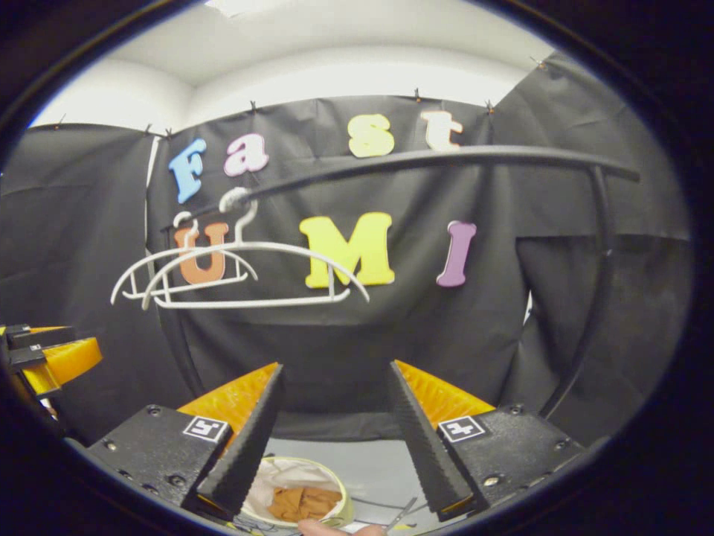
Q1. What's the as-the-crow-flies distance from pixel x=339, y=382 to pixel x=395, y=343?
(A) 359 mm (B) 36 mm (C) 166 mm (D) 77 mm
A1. (A) 359 mm

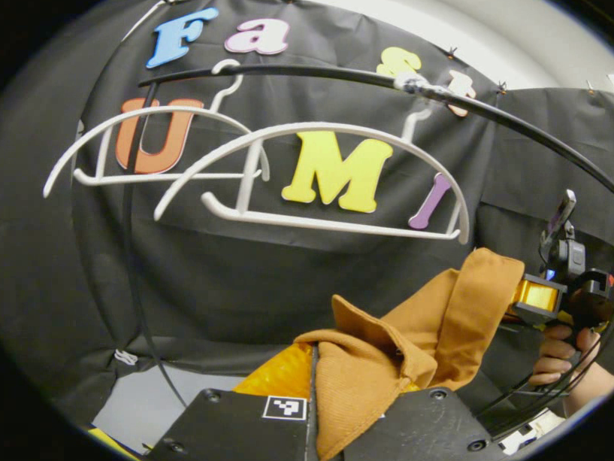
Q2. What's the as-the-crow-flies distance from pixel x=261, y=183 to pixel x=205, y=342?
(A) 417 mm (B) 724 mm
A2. (B) 724 mm

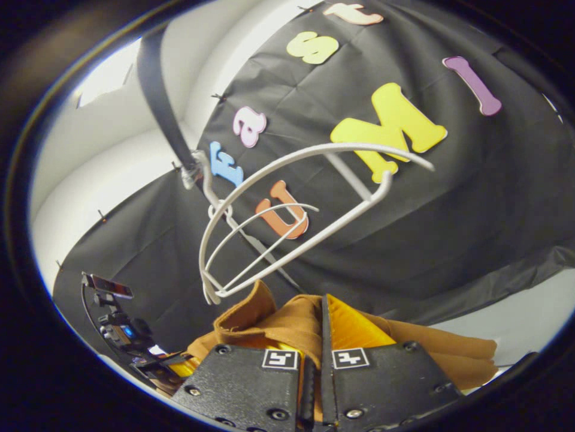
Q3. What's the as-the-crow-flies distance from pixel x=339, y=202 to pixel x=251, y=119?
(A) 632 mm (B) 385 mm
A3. (A) 632 mm

